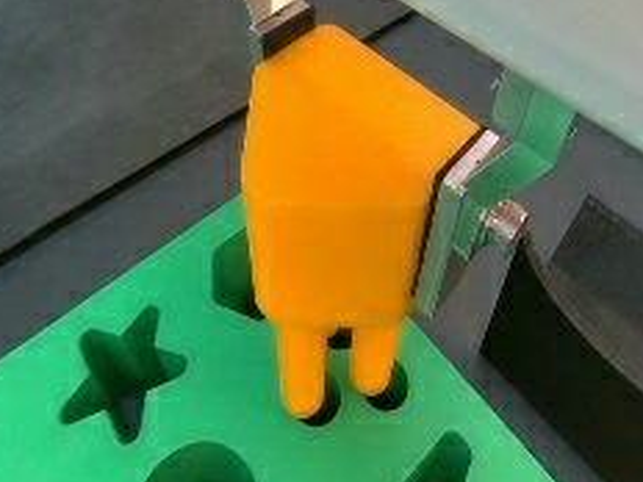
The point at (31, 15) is 8.2 centimetres above the table.
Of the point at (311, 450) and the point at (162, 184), the point at (311, 450) is higher.
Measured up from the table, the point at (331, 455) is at 4.8 centimetres.
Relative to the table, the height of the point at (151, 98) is 3.1 centimetres.
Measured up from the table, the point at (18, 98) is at 5.6 centimetres.
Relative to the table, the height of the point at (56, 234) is 0.0 centimetres.
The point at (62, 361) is 4.8 centimetres above the table.
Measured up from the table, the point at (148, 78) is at 3.9 centimetres.
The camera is 21.8 centimetres above the table.
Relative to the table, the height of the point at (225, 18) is 4.7 centimetres.
